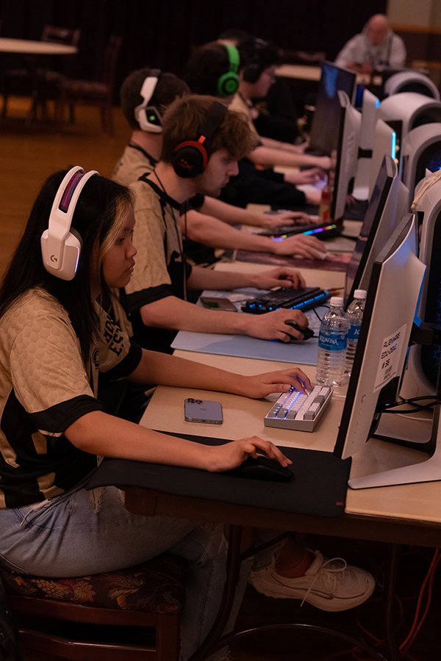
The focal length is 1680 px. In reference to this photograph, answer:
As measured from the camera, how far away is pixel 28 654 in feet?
10.7

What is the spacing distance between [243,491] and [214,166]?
195cm

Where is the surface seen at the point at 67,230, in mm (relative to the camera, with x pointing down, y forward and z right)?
(-170, 2869, -262)

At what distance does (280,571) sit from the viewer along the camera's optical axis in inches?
139

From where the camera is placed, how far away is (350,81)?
7659 millimetres

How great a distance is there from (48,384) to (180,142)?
1741 mm

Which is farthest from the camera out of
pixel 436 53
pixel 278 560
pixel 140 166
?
pixel 436 53

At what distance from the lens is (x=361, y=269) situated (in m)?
3.60

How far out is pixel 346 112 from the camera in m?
5.56

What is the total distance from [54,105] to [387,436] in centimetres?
1967

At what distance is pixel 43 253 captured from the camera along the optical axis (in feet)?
9.52

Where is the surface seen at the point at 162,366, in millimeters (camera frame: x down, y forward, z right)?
(78, 3573, -124)

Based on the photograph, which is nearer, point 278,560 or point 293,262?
point 278,560

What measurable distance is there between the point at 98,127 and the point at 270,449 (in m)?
17.2

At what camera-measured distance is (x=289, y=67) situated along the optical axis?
1640cm

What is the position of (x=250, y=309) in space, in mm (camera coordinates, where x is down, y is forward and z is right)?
(-56, 4511, 80)

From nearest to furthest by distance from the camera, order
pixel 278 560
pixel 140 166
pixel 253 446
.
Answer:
1. pixel 253 446
2. pixel 278 560
3. pixel 140 166

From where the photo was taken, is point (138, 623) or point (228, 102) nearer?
point (138, 623)

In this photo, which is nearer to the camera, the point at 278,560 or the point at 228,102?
the point at 278,560

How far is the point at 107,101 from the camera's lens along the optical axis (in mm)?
18366

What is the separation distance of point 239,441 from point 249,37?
706 cm

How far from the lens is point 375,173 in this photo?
5504 millimetres

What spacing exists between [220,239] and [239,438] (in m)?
2.81
